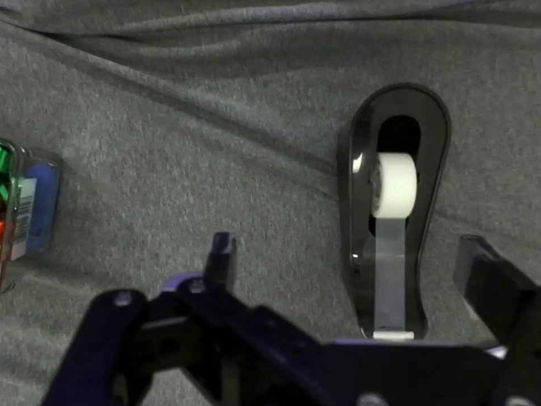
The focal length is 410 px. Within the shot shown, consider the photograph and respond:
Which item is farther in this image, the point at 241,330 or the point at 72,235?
the point at 72,235

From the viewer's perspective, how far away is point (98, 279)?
33.5 centimetres

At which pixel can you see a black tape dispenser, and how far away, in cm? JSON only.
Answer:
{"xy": [362, 243], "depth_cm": 30.0}

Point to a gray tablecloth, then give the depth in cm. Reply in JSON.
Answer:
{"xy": [194, 141], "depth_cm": 32.5}

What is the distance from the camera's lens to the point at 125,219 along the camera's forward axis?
13.00 inches

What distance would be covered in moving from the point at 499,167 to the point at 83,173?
0.329 m

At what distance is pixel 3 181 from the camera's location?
0.272 metres

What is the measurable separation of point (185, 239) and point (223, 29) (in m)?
0.164

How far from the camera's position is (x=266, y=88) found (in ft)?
1.050

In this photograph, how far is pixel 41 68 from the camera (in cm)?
31.5

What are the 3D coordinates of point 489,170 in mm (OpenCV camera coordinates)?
(175, -26, 329)

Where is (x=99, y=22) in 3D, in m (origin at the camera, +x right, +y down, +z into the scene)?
(-0.127, -0.134, 0.309)

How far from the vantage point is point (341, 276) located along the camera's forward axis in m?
0.337

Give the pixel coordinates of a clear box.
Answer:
(9, 225)

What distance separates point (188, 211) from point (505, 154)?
256mm

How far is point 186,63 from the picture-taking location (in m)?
0.316

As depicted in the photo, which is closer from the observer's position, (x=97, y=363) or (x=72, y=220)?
(x=97, y=363)

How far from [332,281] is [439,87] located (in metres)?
0.175

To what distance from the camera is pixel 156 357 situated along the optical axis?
11.1 cm

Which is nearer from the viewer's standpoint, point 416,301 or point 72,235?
point 416,301
